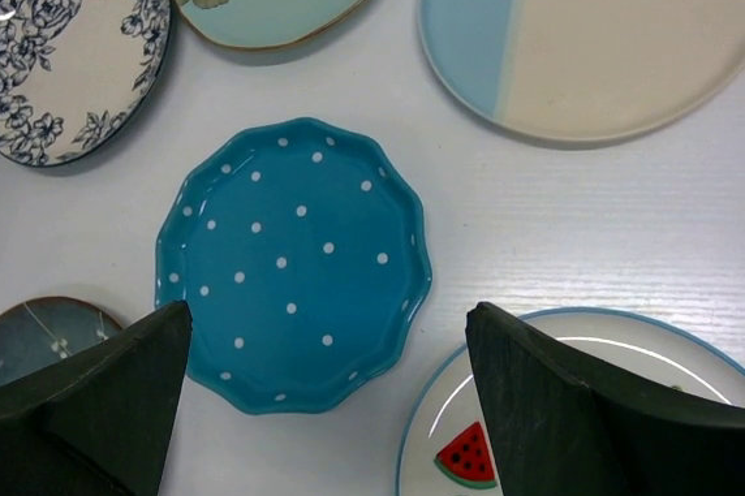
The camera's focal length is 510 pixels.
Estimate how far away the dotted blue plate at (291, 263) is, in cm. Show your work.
Real span ≈ 19.4 cm
Edges: (214, 152), (368, 382)
Span in the image = √((368 − 214)² + (382 − 152)²) = 277 px
Distance from the camera = focal length × real span ÷ span in the image = 510 × 19.4 ÷ 277 = 35.7 cm
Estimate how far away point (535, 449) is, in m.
0.10
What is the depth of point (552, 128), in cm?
31.7
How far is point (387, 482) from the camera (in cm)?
31.2
